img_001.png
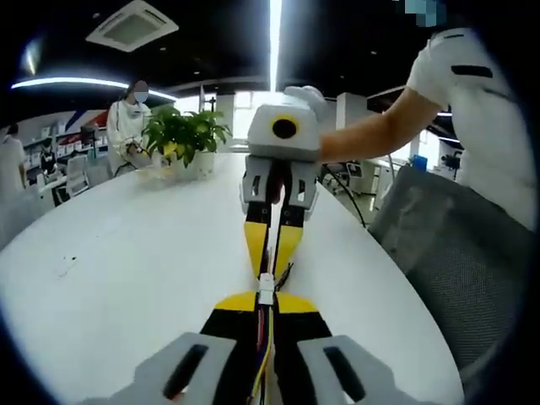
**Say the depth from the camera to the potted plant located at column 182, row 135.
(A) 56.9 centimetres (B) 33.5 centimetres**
(A)

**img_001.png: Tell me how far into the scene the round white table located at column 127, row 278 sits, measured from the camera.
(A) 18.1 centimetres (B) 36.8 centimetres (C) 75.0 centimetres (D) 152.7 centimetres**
(A)

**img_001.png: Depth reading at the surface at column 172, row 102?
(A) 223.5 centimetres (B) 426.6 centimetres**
(B)

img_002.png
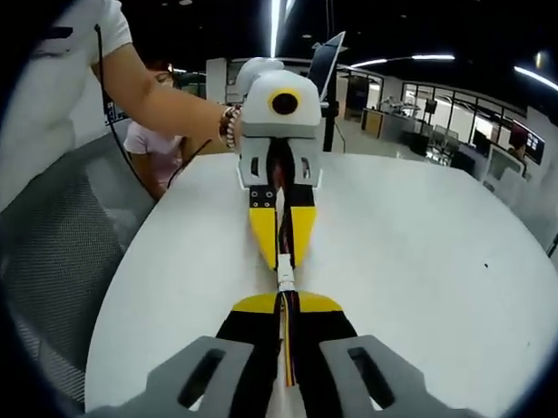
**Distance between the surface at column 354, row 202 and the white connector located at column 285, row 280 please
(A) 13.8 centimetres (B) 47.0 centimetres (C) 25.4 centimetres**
(C)

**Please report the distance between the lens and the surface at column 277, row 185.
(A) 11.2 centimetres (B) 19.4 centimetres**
(B)

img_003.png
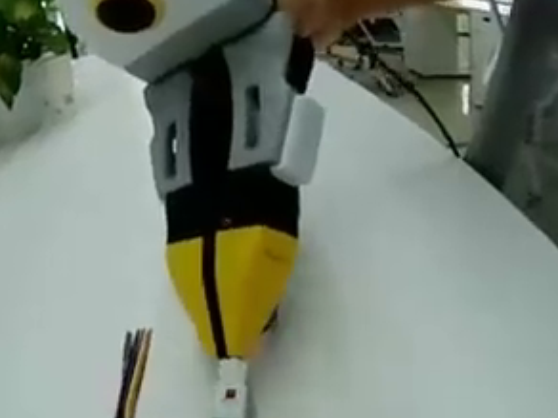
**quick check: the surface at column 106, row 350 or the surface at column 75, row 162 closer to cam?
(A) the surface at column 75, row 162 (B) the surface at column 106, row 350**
(B)

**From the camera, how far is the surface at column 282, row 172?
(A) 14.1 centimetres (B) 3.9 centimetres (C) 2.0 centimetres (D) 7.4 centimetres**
(A)

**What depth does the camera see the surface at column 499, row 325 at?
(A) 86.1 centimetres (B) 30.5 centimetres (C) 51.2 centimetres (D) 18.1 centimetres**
(D)

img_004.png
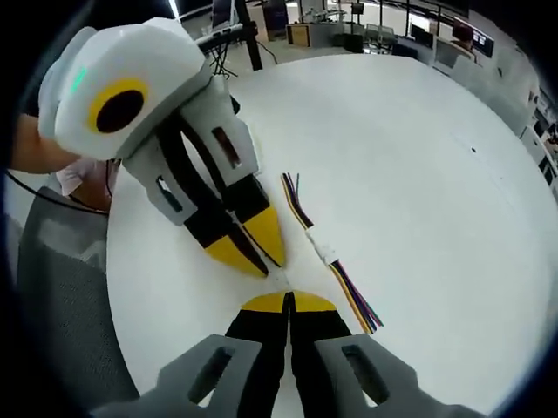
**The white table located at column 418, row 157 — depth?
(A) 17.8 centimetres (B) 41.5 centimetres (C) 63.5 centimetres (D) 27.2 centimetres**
(A)

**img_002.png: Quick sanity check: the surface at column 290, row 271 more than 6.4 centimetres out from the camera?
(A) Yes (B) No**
(A)

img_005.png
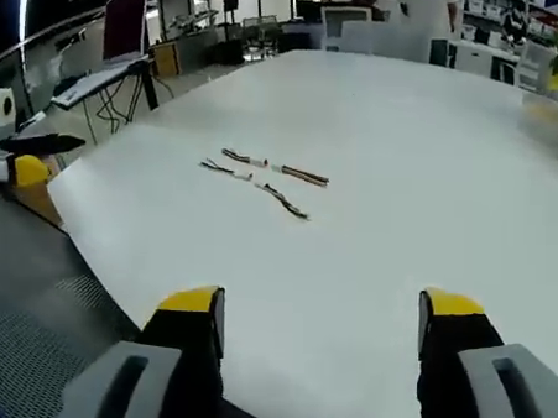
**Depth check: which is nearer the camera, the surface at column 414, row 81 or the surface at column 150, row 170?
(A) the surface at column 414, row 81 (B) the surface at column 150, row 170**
(B)

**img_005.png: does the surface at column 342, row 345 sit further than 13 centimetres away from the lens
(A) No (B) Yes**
(B)

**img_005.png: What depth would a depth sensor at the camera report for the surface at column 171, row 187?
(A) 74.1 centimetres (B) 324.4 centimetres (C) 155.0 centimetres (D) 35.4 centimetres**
(D)

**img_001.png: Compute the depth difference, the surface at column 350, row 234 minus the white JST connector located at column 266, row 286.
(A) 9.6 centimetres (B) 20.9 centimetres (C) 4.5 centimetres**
(B)

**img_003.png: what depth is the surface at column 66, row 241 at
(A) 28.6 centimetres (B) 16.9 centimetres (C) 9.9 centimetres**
(A)

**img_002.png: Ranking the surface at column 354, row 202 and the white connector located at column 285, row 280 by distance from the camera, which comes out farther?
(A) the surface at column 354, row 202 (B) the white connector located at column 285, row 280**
(A)

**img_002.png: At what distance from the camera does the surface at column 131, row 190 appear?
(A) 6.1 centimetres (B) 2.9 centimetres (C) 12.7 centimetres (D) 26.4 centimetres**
(D)

